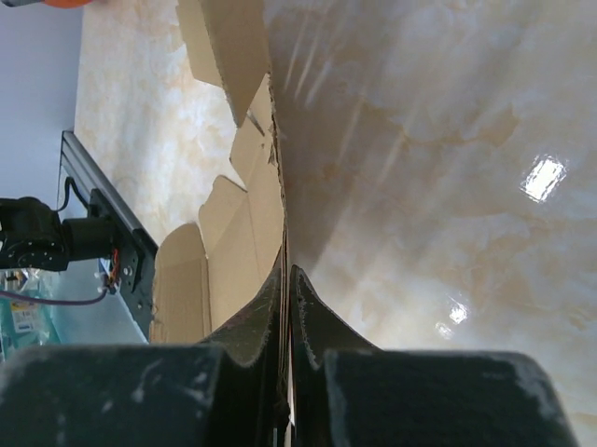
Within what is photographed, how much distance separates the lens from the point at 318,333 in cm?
8.3

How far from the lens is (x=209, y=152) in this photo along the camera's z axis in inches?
14.46

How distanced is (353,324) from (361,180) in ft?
0.34

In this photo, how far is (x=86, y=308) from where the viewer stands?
68.7 cm

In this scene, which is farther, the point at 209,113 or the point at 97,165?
the point at 97,165

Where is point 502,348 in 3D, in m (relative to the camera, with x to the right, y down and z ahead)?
(0.108, 0.065, 0.192)

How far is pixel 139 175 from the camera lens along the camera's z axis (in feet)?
1.60

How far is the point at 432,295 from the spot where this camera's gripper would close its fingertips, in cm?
10.9

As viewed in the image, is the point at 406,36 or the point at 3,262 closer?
the point at 406,36

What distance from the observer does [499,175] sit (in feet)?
0.61

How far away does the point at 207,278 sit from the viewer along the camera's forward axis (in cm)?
38.9

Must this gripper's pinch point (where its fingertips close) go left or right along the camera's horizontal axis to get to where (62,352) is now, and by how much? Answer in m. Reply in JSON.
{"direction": "left", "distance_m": 0.018}

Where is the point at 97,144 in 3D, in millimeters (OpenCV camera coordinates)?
(-329, -134, 593)

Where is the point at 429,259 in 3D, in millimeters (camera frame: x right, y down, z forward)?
(78, 19, 216)

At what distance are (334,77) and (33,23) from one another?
614 millimetres

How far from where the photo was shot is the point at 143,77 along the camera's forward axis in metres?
0.46

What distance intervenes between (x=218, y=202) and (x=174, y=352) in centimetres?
33.7

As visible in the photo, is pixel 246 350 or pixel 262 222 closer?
pixel 246 350

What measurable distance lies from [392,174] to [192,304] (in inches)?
10.34

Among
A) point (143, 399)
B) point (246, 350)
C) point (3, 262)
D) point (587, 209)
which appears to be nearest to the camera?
point (143, 399)

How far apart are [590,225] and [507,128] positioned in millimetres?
59

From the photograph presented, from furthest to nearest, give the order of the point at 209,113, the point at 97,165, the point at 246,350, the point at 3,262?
the point at 97,165 → the point at 3,262 → the point at 209,113 → the point at 246,350

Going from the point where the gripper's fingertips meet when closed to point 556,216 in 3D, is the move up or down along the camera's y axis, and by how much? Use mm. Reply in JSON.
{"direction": "up", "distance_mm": 25}

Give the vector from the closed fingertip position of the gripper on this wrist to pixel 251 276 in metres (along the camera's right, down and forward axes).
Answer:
(-0.039, 0.025, 0.181)

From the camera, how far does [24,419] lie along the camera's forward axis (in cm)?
3.0

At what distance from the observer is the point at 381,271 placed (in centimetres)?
24.0

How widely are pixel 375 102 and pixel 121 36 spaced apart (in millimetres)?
428
